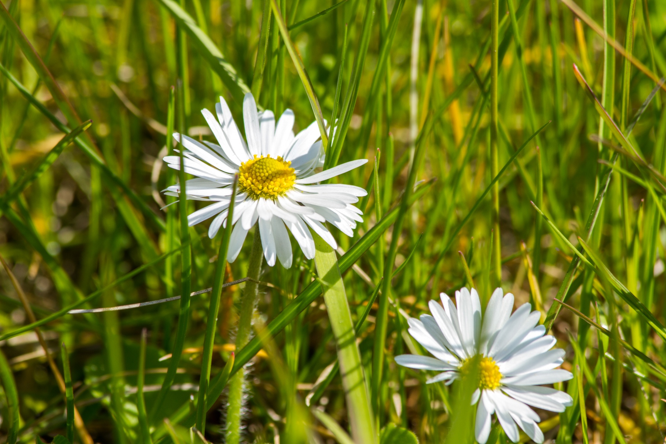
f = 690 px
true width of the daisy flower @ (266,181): 2.6 centimetres
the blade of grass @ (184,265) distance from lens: 8.7 centimetres
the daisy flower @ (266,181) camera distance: 9.0 centimetres
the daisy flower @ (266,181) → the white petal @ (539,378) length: 4.1 centimetres
